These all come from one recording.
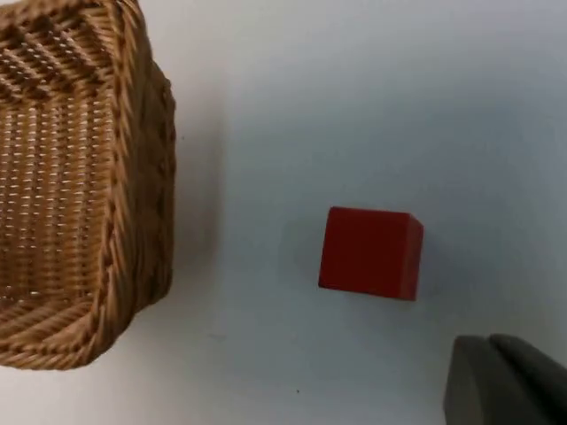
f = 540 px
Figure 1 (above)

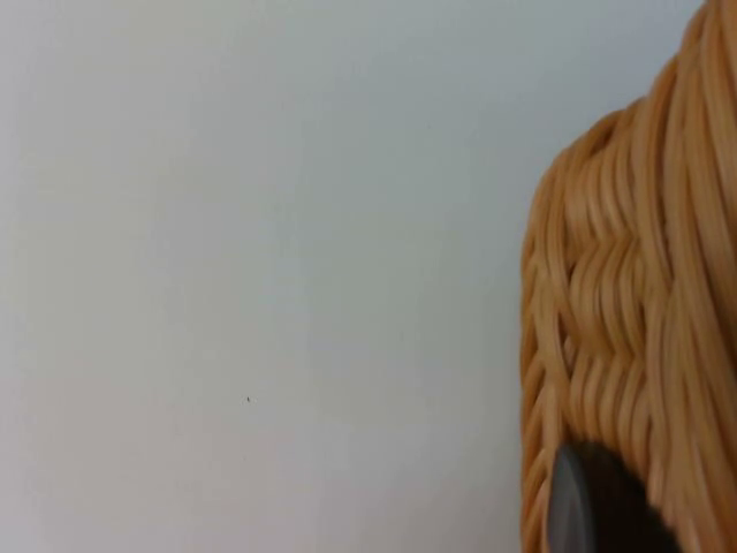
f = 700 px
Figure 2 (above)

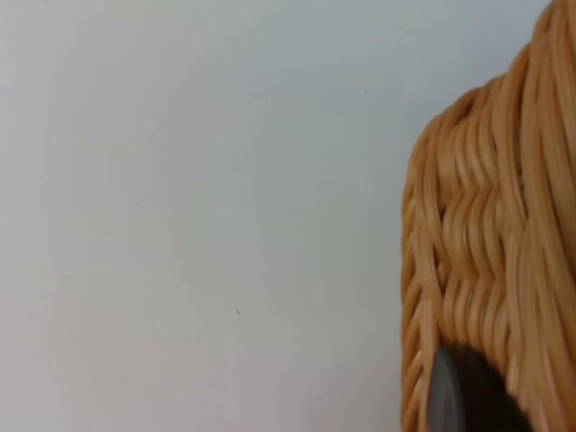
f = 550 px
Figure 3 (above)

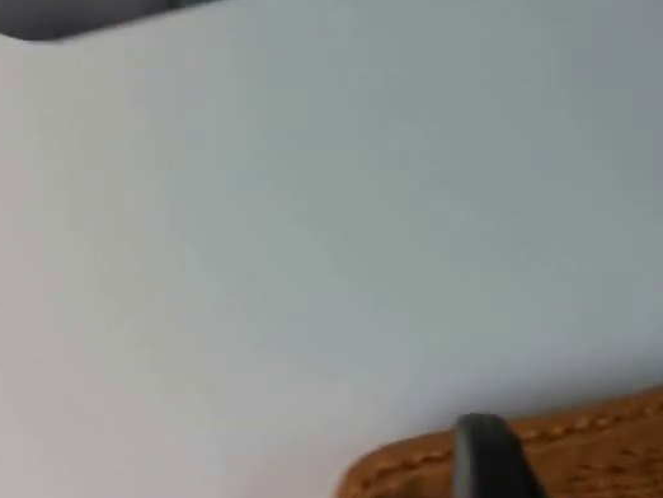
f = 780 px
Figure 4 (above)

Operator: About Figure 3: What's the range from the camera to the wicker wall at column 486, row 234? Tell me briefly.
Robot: Estimated at 12.4 cm.
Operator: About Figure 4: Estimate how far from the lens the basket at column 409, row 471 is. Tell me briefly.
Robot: About 36.5 cm from the camera.
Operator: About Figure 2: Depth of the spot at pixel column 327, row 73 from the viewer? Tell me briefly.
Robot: Roughly 23.0 cm.
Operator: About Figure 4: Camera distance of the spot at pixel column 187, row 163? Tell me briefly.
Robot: Roughly 41.4 cm from the viewpoint.
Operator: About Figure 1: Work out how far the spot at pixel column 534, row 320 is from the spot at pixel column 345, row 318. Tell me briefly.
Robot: Best guess: 11.5 cm.
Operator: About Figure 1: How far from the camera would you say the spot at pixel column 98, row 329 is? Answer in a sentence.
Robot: I'd estimate 28.3 cm.
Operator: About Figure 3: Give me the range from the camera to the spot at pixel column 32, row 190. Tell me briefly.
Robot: Maybe 19.2 cm.
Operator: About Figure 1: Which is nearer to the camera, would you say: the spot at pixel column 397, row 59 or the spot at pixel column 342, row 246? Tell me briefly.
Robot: Looks like the spot at pixel column 342, row 246.
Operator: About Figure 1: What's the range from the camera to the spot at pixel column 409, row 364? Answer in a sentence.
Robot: The spot at pixel column 409, row 364 sits about 34.5 cm away.
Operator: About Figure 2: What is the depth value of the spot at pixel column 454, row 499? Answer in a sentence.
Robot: I'd say 23.5 cm.
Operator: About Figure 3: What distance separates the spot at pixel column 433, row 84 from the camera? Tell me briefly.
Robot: 25.5 cm or so.
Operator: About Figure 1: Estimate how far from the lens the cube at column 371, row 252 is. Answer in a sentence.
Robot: I'd estimate 32.2 cm.
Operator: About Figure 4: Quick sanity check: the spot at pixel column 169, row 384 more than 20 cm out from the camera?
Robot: Yes.
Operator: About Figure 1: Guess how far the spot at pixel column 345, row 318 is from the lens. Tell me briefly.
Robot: Close to 36.8 cm.
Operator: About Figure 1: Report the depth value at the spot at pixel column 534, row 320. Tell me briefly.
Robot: Maybe 32.1 cm.
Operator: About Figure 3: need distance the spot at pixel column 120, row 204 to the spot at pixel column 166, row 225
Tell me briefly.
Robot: Around 1.8 cm.
